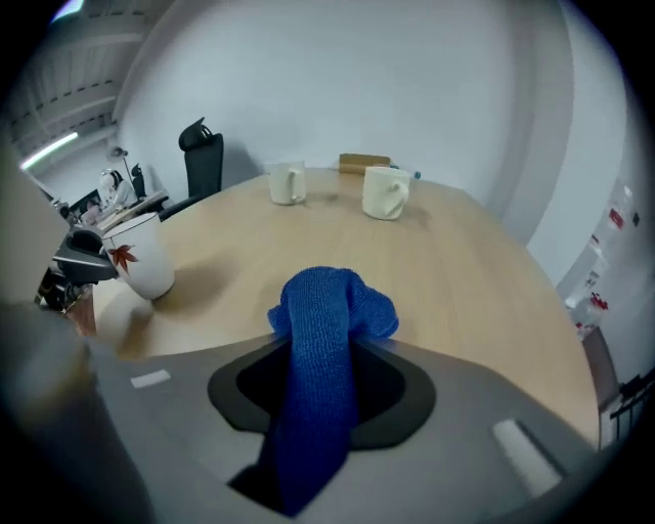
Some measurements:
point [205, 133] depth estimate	0.601 m
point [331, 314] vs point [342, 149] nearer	point [331, 314]
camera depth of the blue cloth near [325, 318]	0.085 m
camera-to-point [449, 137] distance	0.467 m
